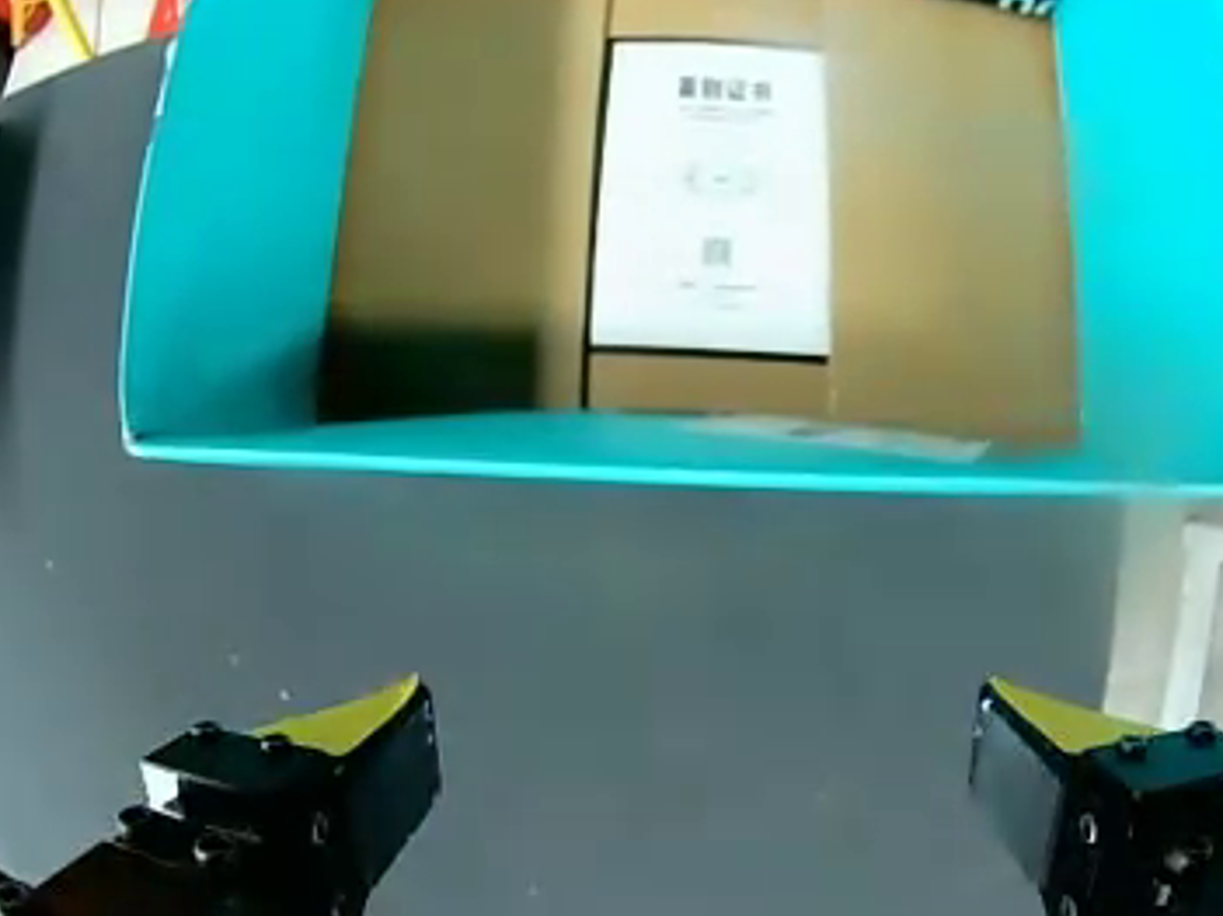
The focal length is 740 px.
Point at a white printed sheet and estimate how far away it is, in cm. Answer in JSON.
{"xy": [709, 200], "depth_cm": 34.6}
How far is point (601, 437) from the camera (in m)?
0.245
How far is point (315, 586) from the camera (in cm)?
34.7
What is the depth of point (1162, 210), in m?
0.263
